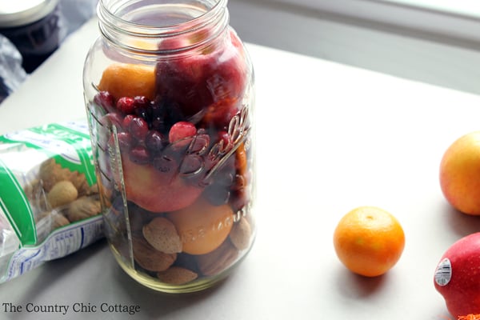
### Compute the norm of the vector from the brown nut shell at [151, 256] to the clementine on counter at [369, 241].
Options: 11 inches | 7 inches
7 inches

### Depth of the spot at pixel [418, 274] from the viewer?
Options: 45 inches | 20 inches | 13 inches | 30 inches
30 inches

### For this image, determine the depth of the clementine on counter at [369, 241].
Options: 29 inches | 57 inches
29 inches

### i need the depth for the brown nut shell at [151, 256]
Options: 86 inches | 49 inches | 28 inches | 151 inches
28 inches

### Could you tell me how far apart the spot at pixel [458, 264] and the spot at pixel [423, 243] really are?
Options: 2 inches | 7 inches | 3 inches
3 inches

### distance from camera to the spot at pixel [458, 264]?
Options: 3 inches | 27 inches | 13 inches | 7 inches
27 inches

